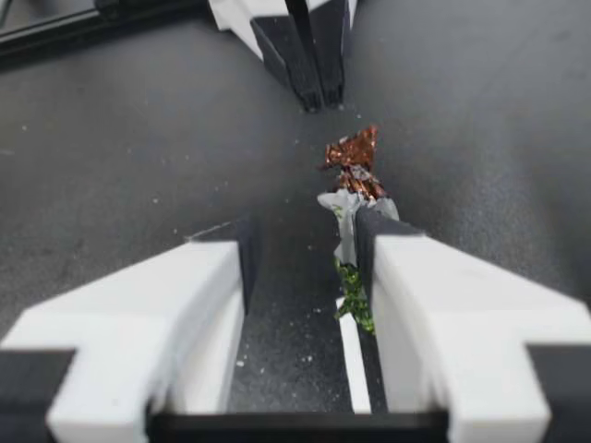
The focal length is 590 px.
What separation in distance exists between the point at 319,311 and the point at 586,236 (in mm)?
161

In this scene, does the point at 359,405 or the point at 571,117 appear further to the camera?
the point at 571,117

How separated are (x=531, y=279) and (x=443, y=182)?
0.086 metres

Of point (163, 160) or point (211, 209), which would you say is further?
point (163, 160)

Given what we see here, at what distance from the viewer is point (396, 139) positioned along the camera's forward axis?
41.2 cm

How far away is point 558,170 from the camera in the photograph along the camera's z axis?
1.210ft

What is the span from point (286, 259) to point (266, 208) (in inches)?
1.81

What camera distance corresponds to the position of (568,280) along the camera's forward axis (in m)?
0.327

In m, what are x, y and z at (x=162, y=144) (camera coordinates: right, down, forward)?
(-0.103, -0.068, 0.463)

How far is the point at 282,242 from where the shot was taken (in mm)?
385

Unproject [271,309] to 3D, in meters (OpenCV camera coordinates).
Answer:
(-0.013, 0.049, 0.359)

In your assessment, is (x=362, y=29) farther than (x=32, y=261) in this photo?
Yes

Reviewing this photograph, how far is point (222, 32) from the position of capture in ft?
1.739

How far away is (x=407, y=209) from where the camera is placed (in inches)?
14.85

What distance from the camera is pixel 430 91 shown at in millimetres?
432

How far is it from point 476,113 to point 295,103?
0.135 m

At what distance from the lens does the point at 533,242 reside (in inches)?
13.57
